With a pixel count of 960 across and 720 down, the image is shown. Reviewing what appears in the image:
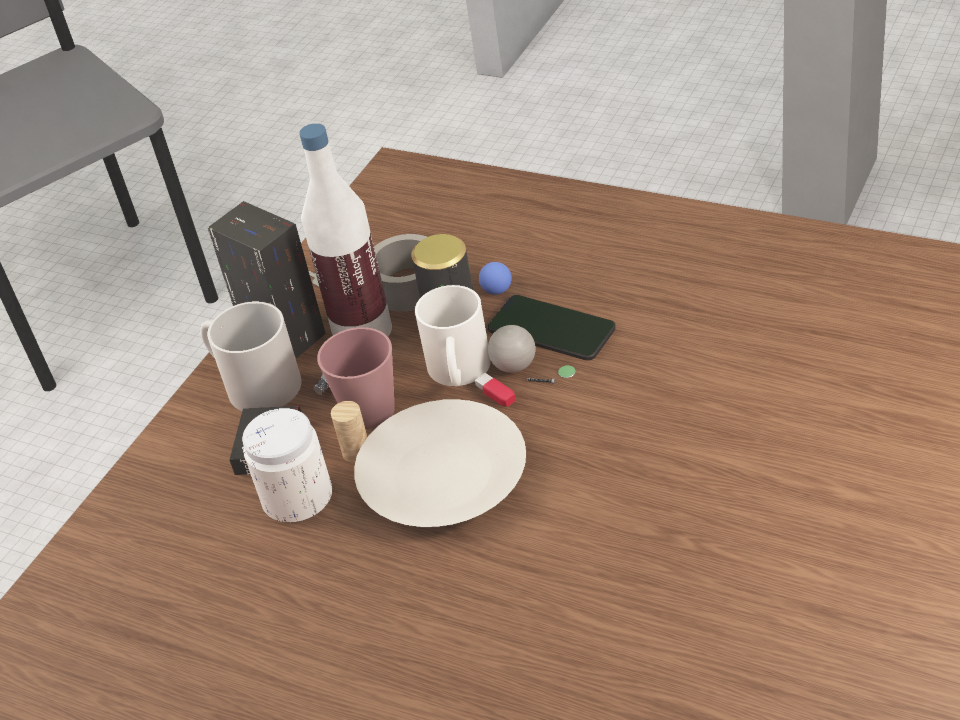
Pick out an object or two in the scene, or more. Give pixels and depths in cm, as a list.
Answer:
- cup (356,361): 169.9 cm
- cylinder (349,428): 161.1 cm

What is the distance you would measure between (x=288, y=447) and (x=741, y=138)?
1963mm

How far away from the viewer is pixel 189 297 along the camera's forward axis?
3.063 meters

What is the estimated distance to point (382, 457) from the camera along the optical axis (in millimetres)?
1631

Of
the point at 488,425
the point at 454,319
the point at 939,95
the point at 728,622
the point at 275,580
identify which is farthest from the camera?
the point at 939,95

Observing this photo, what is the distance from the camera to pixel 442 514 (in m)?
1.560

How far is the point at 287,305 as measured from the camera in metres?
1.744

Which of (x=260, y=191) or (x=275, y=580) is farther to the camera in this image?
(x=260, y=191)

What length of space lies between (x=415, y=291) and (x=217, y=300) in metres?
1.318

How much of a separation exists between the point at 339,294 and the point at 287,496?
0.945 ft

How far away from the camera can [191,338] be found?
116.60 inches

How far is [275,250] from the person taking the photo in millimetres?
1693

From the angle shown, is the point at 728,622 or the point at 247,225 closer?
the point at 728,622

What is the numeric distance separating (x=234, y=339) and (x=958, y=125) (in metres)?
2.003

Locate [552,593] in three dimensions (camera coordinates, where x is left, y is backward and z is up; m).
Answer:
(-0.074, -1.472, -0.239)

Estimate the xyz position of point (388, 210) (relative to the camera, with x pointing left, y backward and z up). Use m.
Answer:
(0.127, -1.999, 0.208)

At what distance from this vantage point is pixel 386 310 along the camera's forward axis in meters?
1.787

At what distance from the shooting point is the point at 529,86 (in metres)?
3.499
